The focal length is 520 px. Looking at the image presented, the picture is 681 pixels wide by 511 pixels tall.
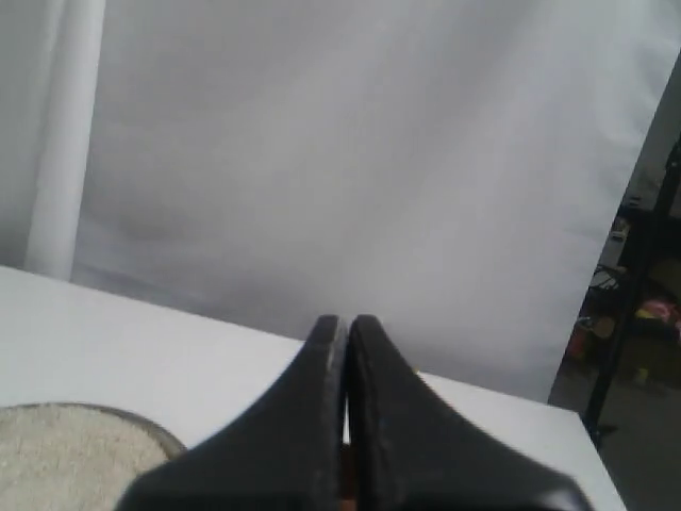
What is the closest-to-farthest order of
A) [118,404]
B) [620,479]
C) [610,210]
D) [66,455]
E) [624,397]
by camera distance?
[66,455]
[118,404]
[610,210]
[620,479]
[624,397]

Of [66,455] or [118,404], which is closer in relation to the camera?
[66,455]

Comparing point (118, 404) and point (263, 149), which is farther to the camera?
point (263, 149)

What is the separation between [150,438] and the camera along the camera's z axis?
1.482 feet

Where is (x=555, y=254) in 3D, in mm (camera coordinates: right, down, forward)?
(303, 28, 737)

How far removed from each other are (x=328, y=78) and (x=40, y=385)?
51.2 cm

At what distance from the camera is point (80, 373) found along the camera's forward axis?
570 mm

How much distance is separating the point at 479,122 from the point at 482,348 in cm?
33.3

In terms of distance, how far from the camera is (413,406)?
7.9 centimetres

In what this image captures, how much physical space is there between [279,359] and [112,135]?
438 mm

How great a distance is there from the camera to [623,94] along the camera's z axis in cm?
67.2

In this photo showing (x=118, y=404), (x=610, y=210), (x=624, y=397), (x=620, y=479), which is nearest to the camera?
(x=118, y=404)

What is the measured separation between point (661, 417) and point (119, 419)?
2512mm

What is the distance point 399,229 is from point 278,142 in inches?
8.69

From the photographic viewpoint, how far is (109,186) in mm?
842

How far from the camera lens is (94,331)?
65.5 cm

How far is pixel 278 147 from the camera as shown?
0.78 metres

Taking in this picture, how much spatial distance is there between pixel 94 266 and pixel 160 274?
118mm

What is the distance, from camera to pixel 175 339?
26.77 inches

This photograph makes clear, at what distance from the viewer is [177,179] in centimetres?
82.1

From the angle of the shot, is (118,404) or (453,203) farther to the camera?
(453,203)

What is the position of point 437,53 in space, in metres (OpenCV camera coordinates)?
(0.131, -0.242, 0.702)

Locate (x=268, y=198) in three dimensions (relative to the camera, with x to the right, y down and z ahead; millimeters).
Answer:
(-108, -56, 801)
